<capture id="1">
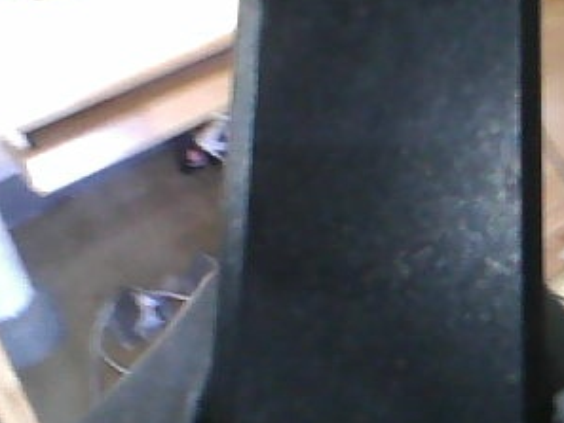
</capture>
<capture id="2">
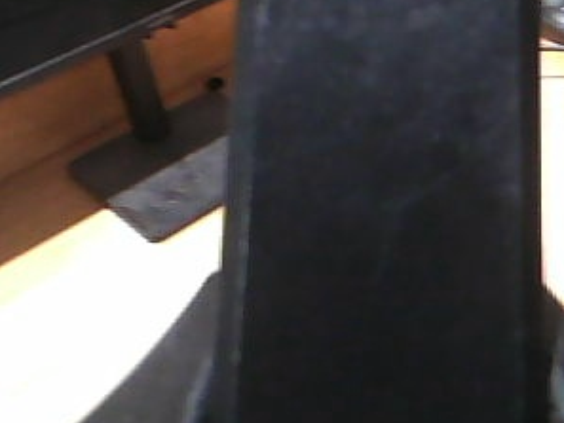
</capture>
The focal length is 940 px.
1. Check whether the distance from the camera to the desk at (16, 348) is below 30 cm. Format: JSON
{"value": false}
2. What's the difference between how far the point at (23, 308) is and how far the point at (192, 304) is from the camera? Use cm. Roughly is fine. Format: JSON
{"value_cm": 65}
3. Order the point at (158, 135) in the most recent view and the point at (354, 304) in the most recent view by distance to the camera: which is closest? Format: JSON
{"value": "point at (354, 304) in the most recent view"}
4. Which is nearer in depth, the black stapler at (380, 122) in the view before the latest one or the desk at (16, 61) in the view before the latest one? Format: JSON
{"value": "black stapler"}
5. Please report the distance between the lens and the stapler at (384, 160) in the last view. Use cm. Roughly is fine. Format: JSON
{"value_cm": 9}
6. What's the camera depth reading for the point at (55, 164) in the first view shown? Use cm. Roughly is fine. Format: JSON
{"value_cm": 108}
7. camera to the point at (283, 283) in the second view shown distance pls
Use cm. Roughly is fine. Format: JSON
{"value_cm": 8}
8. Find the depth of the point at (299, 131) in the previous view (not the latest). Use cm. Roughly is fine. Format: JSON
{"value_cm": 10}
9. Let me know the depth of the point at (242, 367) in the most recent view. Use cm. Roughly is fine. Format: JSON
{"value_cm": 8}
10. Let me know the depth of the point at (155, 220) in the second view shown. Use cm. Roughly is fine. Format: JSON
{"value_cm": 79}
